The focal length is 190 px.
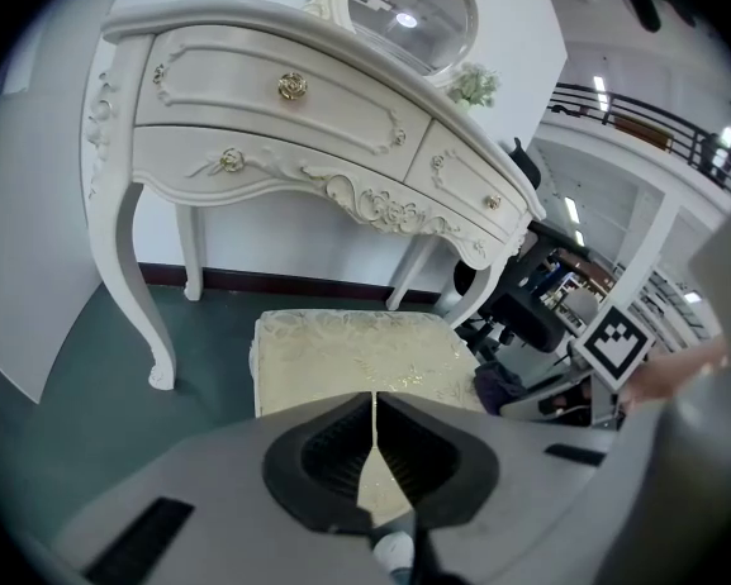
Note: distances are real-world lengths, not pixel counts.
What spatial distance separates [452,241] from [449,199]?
100 millimetres

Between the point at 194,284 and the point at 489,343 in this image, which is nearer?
the point at 194,284

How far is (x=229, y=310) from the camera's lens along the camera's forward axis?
0.672 meters

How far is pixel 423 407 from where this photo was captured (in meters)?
0.085

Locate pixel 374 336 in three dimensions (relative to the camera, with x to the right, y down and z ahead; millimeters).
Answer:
(12, 59, 251)

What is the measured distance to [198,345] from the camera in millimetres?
520

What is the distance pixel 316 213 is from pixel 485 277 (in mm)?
654

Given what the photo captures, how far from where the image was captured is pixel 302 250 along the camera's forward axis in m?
0.772

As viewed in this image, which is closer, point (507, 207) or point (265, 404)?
point (265, 404)

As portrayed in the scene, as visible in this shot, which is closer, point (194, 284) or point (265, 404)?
point (265, 404)

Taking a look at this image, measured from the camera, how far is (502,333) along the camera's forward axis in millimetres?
811

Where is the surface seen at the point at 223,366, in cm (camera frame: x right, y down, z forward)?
(-46.2, 23.9, 51.6)

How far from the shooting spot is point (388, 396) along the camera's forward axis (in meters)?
0.097

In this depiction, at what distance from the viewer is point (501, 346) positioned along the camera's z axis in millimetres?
1122

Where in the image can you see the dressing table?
[305,112]

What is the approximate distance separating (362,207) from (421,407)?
28.7 cm

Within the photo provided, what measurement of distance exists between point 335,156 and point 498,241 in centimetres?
44.8

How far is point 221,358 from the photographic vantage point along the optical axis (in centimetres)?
53.0
